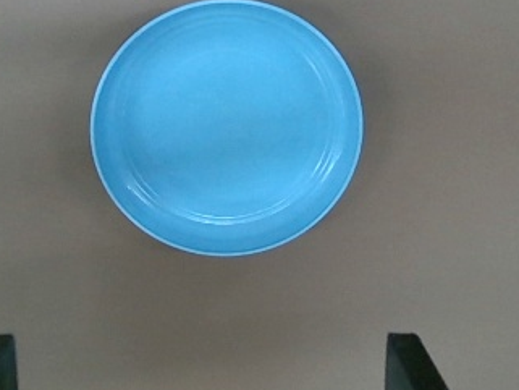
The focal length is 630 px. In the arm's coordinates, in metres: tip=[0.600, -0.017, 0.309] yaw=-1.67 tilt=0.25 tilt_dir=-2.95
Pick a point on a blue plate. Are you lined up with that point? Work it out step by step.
Blue plate: at (228, 112)
Going straight down, the gripper lands at: (196, 60)
Gap right in the picture ≈ 0.023 m
Gap up in the picture ≈ -0.040 m
Picture right, in the arm's axes = (cos(yaw), sin(yaw)) = (cos(-1.67), sin(-1.67)) = (-0.099, -0.995)
Picture up, in the arm's axes = (-sin(yaw), cos(yaw)) = (0.995, -0.099)
Move = gap right * picture right + gap up * picture up = 0.023 * (-0.099, -0.995) + (-0.040) * (0.995, -0.099) = (-0.042, -0.019) m
Goal = tip + move = (0.600, -0.017) + (-0.042, -0.019) = (0.558, -0.036) m
Distance to move = sqrt((-0.042)^2 + (-0.019)^2) = 0.046 m
Lined up (within 0.02 m)? 0.046 >= 0.02, so no
